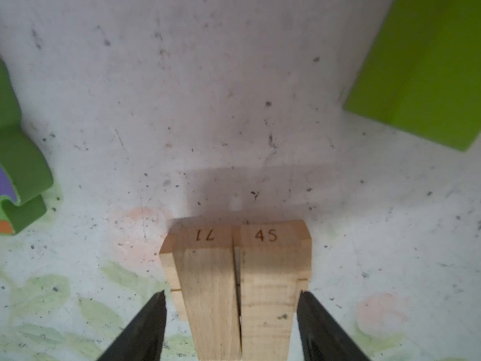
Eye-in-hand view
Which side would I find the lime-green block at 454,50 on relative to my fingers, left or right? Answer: right
